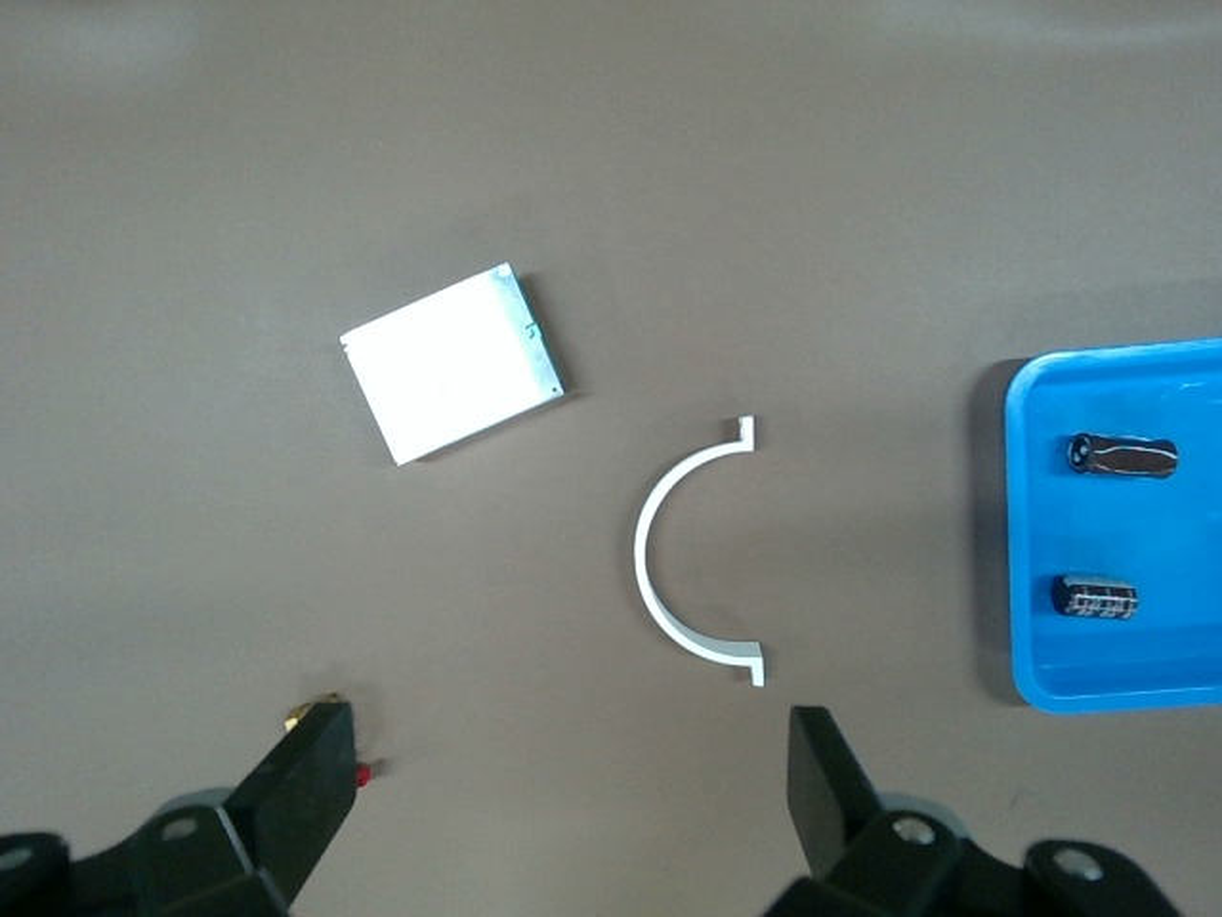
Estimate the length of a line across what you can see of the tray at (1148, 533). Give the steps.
Real span ~ 26.2 cm
Edges: (1113, 348), (1113, 709)
Span in pixels = 709 - 348 = 361 px
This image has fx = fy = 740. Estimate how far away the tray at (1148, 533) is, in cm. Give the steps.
Distance from the camera = focal length * real span / span in pixels = 740 * 26.2 / 361 = 53.7 cm
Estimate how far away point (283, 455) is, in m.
0.563
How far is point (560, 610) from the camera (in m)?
0.570
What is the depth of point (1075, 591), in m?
0.532
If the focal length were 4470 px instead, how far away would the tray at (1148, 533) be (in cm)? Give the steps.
Distance from the camera = focal length * real span / span in pixels = 4470 * 26.2 / 361 = 324.4 cm
